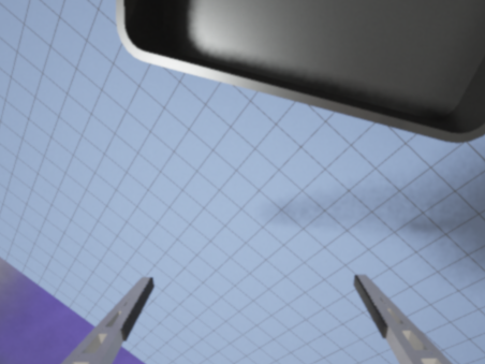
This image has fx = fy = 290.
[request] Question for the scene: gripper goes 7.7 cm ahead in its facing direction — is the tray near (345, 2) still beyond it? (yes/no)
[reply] no
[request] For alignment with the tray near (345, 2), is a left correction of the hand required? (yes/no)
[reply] no
